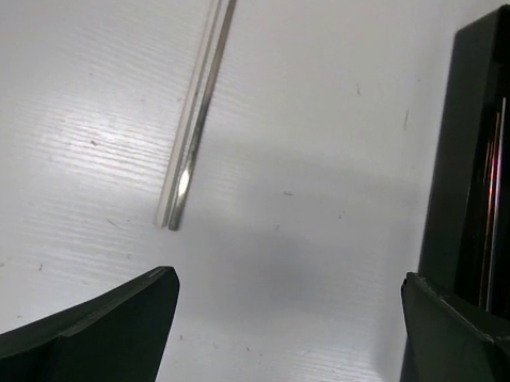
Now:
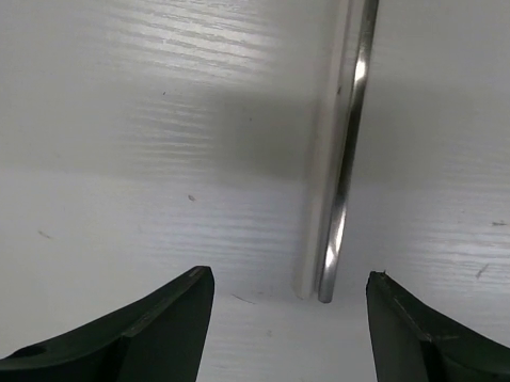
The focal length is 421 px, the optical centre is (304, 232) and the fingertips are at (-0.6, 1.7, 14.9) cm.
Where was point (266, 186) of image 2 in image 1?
[145, 143]
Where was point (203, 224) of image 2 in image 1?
[97, 162]
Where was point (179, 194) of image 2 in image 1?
[85, 139]
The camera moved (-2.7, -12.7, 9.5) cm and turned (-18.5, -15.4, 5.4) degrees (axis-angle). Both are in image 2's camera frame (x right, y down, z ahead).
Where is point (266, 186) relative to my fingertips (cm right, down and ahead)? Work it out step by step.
Match in image 1: (145, 143)
Lens distortion: small
With the camera's turn undone = (145, 143) rotated by (18.5, 15.4, -5.4) degrees = (240, 8)
Parallax in y = 8 - 186 = -178 px
Pixels from centre = 8 - 232 = -224 px
Depth = (focal length · move down - pixels from centre · move ahead) / parallax = (421 · (-12.7) - (-224) · 9.5) / (-178) = (-5346.7 - (-2128)) / (-178) = -3218.7 / (-178) = 18.1 cm
Right of the camera = (x - centre x) · depth / focal length = (266 - 304) · 18.1 / 421 = -1.6 cm
Down from the camera = (y - centre y) · depth / focal length = (186 - 232) · 18.1 / 421 = -2.0 cm
Offset = (right, down, depth) - fingertips = (-1.6, -2.0, 18.1) - (-0.6, 1.7, 14.9) = (-1.0, -3.7, 3.2) cm
Would closing now pinch that exact spot? no
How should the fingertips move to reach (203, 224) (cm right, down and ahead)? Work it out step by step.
Match in image 1: (97, 162)
Lens distortion: small
With the camera's turn undone = (97, 162) rotated by (18.5, 15.4, -5.4) degrees = (199, 39)
Parallax in y = 39 - 224 = -185 px
Pixels from centre = 39 - 232 = -193 px
Depth = (focal length · move down - pixels from centre · move ahead) / parallax = (421 · (-12.7) - (-193) · 9.5) / (-185) = (-5346.7 - (-1833.5)) / (-185) = -3513.2 / (-185) = 19.0 cm
Right of the camera = (x - centre x) · depth / focal length = (203 - 304) · 19.0 / 421 = -4.6 cm
Down from the camera = (y - centre y) · depth / focal length = (224 - 232) · 19.0 / 421 = -0.4 cm
Offset = (right, down, depth) - fingertips = (-4.6, -0.4, 19.0) - (-0.6, 1.7, 14.9) = (-4.0, -2.1, 4.1) cm
Would closing now pinch that exact spot? no
